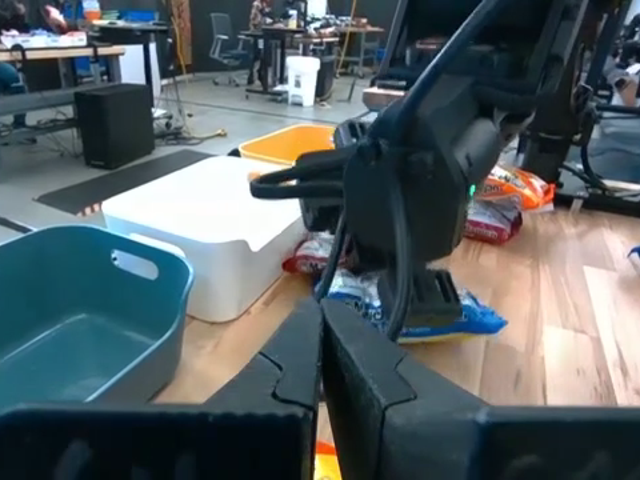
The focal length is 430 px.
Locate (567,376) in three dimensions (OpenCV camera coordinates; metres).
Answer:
(0.184, 0.103, 0.336)

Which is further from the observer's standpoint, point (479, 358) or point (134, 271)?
point (479, 358)

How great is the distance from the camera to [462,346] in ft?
1.173

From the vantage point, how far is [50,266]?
0.315 m

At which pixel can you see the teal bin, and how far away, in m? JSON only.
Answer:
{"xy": [15, 340], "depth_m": 0.299}

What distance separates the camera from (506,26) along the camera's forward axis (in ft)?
0.700

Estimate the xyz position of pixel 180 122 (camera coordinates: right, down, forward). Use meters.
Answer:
(-1.515, -1.281, 4.583)

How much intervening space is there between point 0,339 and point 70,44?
12.264 feet

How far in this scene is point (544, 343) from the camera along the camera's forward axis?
0.371m

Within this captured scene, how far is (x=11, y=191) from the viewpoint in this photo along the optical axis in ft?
9.212

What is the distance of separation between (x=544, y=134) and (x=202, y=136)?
4.066m

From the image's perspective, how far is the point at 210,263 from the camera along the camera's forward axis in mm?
325

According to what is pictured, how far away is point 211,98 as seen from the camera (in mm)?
5793

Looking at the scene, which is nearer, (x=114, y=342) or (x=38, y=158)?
(x=114, y=342)

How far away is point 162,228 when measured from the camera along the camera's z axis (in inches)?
13.00

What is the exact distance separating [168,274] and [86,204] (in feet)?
9.229

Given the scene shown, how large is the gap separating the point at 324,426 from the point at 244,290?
0.131 metres

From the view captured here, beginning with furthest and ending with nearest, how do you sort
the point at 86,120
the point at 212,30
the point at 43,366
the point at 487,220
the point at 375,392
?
the point at 212,30
the point at 86,120
the point at 487,220
the point at 43,366
the point at 375,392
